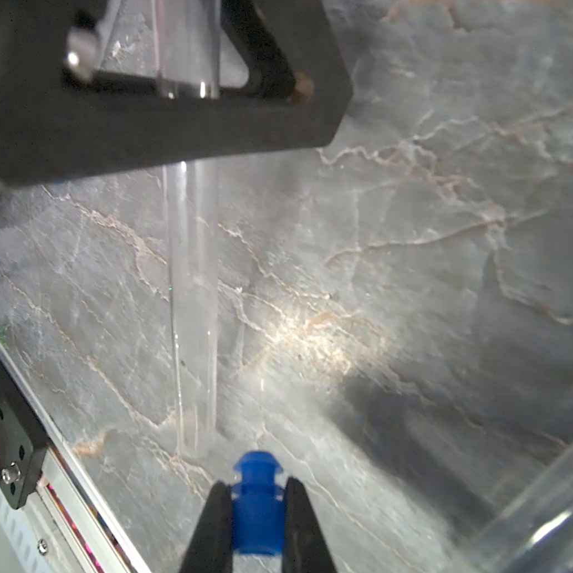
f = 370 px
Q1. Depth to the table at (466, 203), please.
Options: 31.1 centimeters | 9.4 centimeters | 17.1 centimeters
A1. 9.4 centimeters

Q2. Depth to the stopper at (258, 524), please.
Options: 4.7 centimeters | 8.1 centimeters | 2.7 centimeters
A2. 8.1 centimeters

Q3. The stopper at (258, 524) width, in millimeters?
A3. 11 millimeters

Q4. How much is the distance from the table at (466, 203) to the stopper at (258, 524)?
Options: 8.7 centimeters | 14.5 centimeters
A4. 8.7 centimeters

